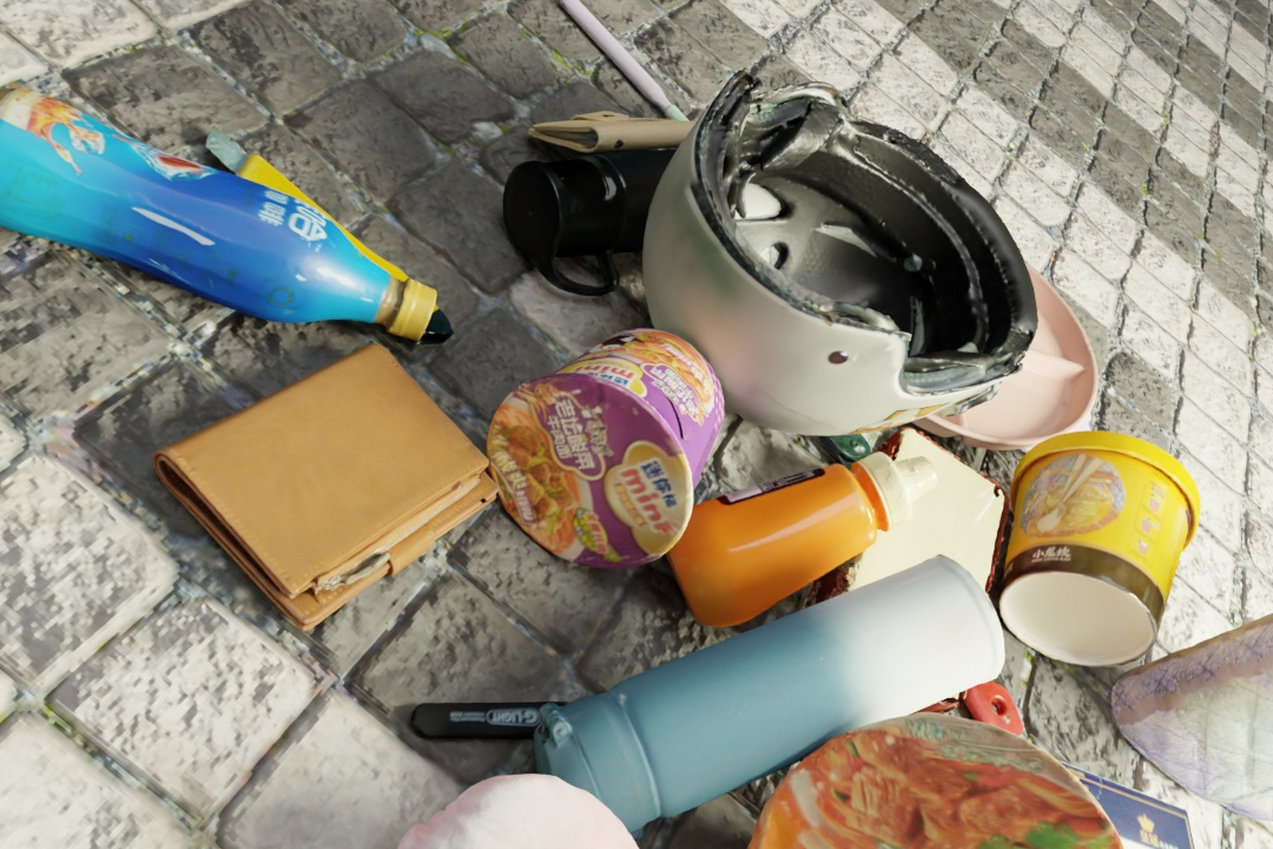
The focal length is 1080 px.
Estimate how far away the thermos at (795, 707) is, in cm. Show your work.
Edge pixels: (541, 772), (991, 600)
Physical span across the line of sight ≈ 22.1 cm
Apparent span = √((991 - 541)² + (772 - 600)²) = 482 px
Distance from the camera = focal length · physical span / apparent span = 1080 · 22.1 / 482 = 49.5 cm
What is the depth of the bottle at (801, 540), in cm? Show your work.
Edge pixels: (678, 585), (928, 460)
Physical span across the line of sight ≈ 14.9 cm
Apparent span = √((928 - 678)² + (585 - 460)²) = 280 px
Distance from the camera = focal length · physical span / apparent span = 1080 · 14.9 / 280 = 57.5 cm
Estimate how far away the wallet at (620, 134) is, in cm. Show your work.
Edge pixels: (527, 133), (693, 123)
Physical span across the line of sight ≈ 11.6 cm
Apparent span = √((693 - 527)² + (133 - 123)²) = 166 px
Distance from the camera = focal length · physical span / apparent span = 1080 · 11.6 / 166 = 75.5 cm
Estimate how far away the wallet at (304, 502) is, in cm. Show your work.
Edge pixels: (223, 549), (439, 407)
Physical span across the line of sight ≈ 12.3 cm
Apparent span = √((439 - 223)² + (549 - 407)²) = 258 px
Distance from the camera = focal length · physical span / apparent span = 1080 · 12.3 / 258 = 51.5 cm
